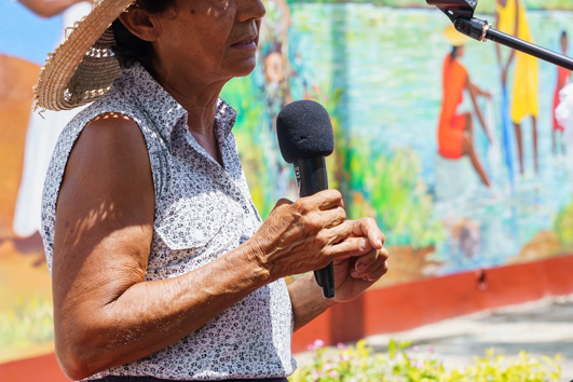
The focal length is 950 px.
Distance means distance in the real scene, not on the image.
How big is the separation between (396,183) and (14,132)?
339cm

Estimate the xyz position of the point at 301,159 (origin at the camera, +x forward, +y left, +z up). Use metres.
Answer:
(1.76, -0.03, 0.06)

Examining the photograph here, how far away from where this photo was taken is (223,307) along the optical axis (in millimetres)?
1589

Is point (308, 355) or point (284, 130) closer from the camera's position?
point (284, 130)

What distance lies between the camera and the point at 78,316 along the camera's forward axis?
62.2 inches

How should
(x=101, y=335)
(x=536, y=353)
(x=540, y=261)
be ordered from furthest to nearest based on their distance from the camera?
(x=540, y=261) → (x=536, y=353) → (x=101, y=335)

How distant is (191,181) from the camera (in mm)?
1762

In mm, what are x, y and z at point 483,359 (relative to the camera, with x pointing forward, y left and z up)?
(3696, -773, -661)

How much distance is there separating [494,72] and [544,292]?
225cm

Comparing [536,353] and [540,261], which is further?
[540,261]

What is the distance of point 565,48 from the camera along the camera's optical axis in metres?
9.60

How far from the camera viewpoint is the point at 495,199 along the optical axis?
29.1 feet

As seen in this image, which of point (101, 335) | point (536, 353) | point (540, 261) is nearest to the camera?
point (101, 335)

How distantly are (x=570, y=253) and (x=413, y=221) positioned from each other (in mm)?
2324

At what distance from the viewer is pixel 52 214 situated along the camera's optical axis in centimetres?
174

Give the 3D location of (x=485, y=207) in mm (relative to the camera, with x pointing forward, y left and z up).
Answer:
(8773, -1859, -161)

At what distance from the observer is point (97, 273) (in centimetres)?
159

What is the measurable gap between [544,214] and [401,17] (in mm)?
2648

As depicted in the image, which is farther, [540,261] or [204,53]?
[540,261]

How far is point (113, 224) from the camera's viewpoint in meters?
1.61

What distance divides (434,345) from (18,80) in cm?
368

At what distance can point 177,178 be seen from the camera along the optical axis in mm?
1736

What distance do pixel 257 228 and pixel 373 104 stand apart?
20.3 ft
